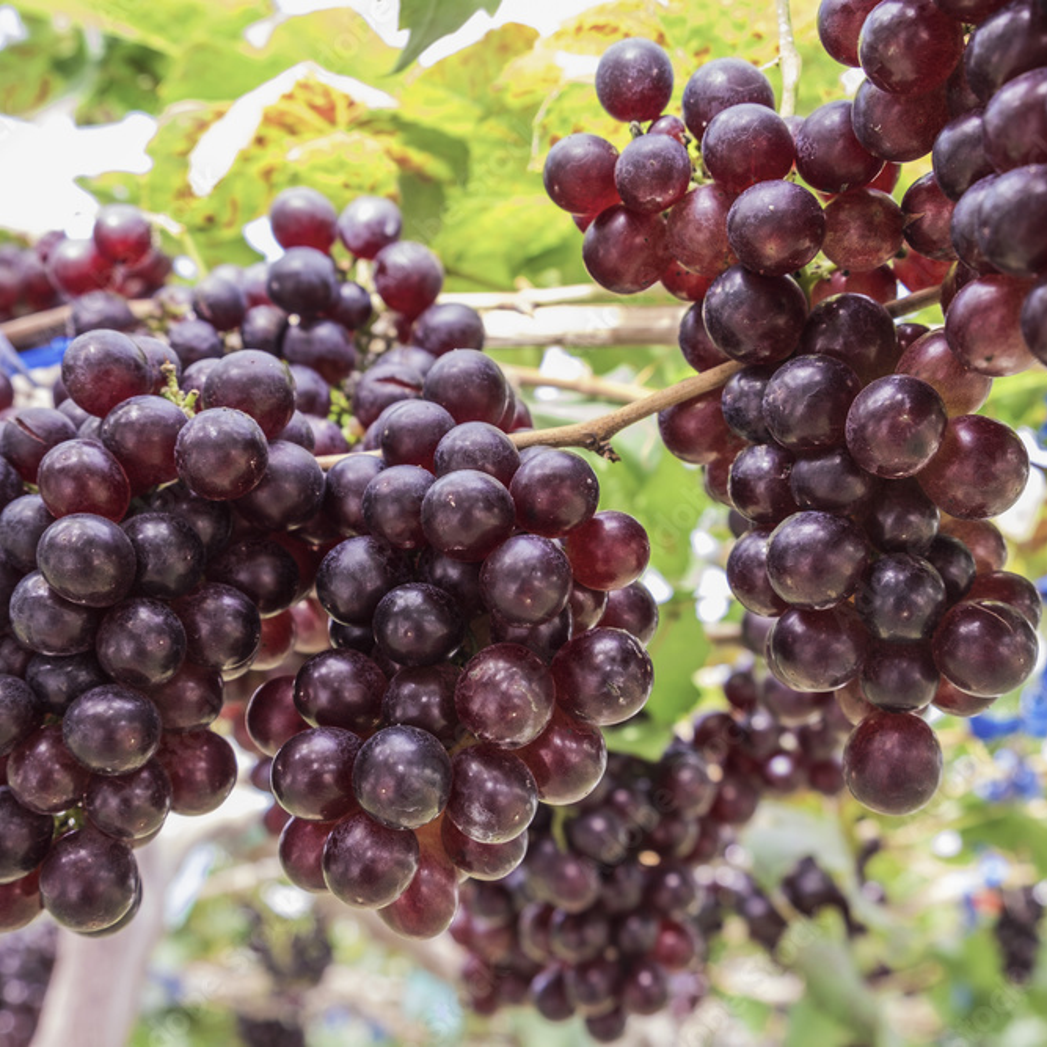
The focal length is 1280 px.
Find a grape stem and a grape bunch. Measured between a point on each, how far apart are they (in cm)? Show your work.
Grape stem: pixel (652, 402), depth ≈ 26.2 cm
Grape bunch: pixel (821, 408), depth ≈ 24.0 cm
Difference in the image plane ≈ 3.0 cm
Depth difference = 26.2 - 24.0 = 2.2 cm
Distance = sqrt(difference in the image plane^2 + depth difference^2) = sqrt(3.0^2 + 2.2^2) = 3.7 cm
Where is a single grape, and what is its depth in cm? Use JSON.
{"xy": [893, 763], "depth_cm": 25.0}
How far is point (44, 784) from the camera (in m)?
0.24
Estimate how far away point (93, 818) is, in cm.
24.9
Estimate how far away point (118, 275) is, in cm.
40.9
